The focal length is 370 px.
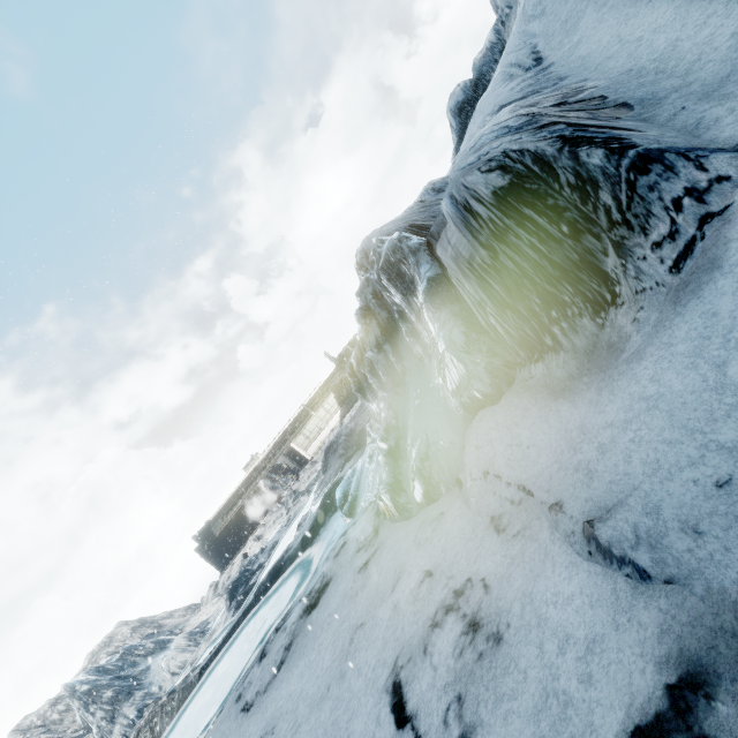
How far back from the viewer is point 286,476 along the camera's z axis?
155 ft

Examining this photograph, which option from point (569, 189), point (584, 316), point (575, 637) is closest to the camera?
point (575, 637)

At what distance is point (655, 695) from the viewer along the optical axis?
213 centimetres

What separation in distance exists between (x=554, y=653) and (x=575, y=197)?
4.26m

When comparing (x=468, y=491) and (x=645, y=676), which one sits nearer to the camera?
(x=645, y=676)

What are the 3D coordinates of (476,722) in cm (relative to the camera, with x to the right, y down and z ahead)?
(87, 286, 299)

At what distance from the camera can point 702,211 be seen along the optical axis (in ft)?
10.4

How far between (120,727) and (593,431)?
31623mm

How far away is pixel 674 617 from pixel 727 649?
0.36m

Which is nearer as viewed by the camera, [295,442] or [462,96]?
[462,96]

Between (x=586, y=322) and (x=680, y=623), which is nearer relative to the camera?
(x=680, y=623)

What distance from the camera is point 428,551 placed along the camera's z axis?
5.96m

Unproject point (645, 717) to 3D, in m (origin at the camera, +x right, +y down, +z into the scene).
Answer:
(1.57, 1.98, 2.09)

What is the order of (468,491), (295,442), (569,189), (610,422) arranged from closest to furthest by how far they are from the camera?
1. (610,422)
2. (569,189)
3. (468,491)
4. (295,442)

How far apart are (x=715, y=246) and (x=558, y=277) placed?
1.46 m

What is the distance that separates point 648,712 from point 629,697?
16 centimetres

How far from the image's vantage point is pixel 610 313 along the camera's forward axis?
413cm

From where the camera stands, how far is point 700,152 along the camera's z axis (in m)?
3.16

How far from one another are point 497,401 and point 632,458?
268 cm

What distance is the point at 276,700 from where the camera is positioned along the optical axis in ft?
23.8

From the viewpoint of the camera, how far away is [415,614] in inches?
195

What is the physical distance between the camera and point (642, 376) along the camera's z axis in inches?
136

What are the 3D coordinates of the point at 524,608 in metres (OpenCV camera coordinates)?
(1.46, 2.25, 3.47)
